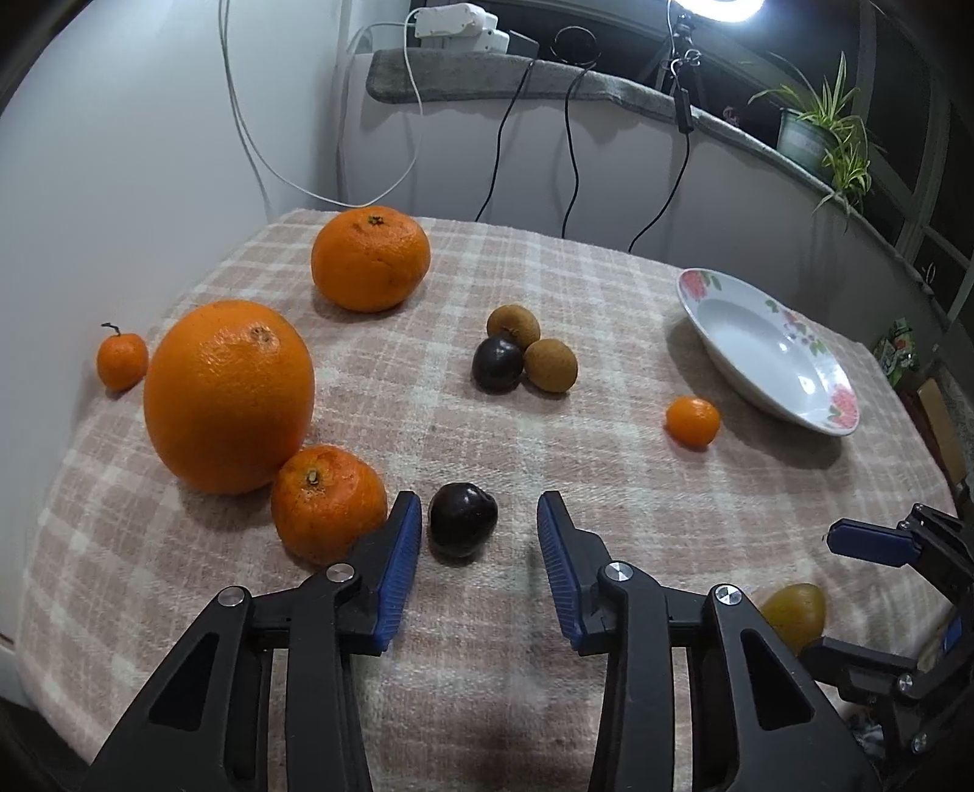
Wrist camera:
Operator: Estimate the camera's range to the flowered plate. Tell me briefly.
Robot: 0.238 meters from the camera.
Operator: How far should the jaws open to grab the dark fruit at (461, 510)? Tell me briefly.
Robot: The dark fruit at (461, 510): about 0.021 meters.
